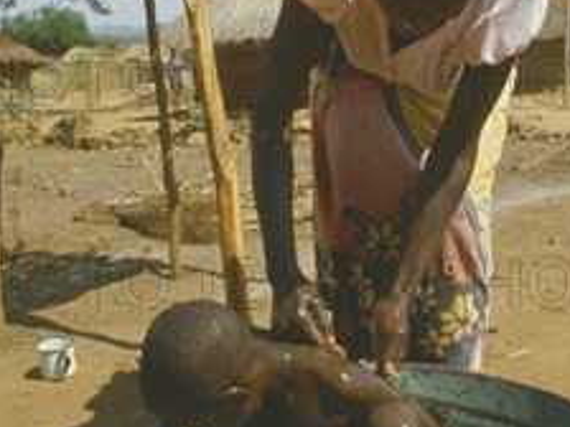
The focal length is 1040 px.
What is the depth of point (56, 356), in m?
4.62
